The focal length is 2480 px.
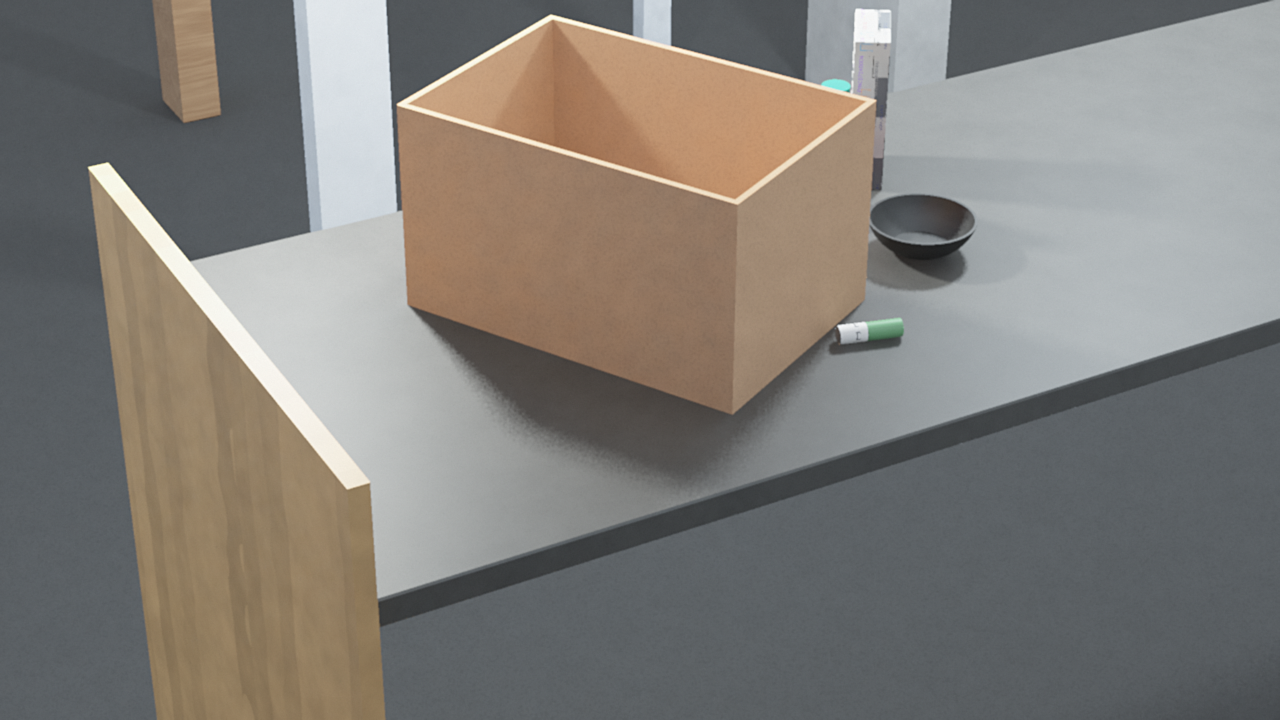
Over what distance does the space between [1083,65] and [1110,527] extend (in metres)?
0.953

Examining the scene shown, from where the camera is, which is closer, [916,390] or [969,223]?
[916,390]

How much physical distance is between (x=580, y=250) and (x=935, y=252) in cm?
41.6

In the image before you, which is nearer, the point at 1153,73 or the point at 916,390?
the point at 916,390

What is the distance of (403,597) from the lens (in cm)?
207.0

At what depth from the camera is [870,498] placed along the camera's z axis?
3.770 m

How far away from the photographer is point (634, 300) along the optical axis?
2.313 meters

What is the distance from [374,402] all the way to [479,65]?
14.58 inches

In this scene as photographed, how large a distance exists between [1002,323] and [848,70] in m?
2.499

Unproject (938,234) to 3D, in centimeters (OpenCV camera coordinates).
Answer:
(31.4, -13.2, 260.6)

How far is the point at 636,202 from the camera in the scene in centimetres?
225.9

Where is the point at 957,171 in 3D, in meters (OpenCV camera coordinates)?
(0.352, -0.209, 2.743)

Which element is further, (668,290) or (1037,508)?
(1037,508)

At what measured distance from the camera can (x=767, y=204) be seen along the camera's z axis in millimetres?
2246

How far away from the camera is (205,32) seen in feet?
15.832

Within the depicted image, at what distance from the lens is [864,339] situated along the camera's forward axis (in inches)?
95.12

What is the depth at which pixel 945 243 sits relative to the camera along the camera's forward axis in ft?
8.285
